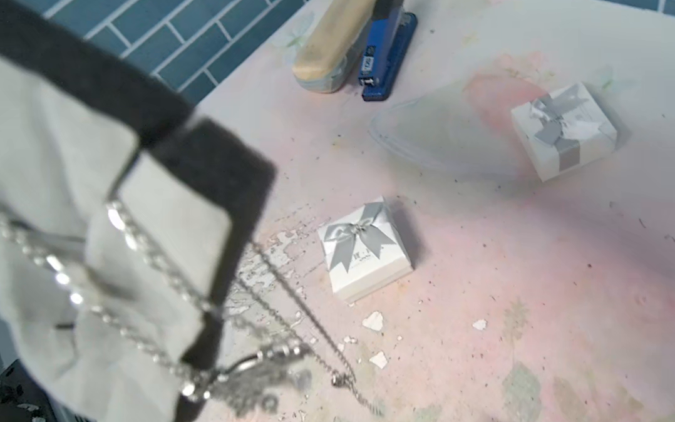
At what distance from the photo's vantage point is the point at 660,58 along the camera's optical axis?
0.404 metres

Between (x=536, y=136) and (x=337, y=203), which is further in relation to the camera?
(x=337, y=203)

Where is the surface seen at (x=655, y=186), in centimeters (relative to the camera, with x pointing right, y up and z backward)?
(29.2, 2.2, -33.9)

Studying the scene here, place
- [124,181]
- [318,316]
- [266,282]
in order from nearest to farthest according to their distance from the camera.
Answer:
[124,181] < [318,316] < [266,282]

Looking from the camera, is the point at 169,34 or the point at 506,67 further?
the point at 169,34

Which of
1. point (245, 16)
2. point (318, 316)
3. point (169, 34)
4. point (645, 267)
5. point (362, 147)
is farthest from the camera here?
point (245, 16)

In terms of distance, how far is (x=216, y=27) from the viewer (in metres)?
0.756

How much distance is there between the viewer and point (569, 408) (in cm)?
28.3

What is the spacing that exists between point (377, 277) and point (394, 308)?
3.1 centimetres

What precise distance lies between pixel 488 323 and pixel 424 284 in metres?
0.071

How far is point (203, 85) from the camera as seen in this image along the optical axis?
77.9 cm

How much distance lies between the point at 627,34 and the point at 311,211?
0.411m

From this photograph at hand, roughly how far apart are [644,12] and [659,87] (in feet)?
0.373

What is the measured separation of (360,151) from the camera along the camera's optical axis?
1.714 feet

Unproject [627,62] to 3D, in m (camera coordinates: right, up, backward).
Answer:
(0.320, 0.154, -0.420)

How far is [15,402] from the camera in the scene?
0.491 m

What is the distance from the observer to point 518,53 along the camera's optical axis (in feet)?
1.628

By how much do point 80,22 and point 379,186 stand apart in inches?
18.24

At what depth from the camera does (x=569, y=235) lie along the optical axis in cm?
35.2

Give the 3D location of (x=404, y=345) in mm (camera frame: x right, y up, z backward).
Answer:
(62, -114, -369)

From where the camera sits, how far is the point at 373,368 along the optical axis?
1.219 ft

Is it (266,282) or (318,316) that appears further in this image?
(266,282)

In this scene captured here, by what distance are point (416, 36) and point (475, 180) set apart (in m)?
0.260
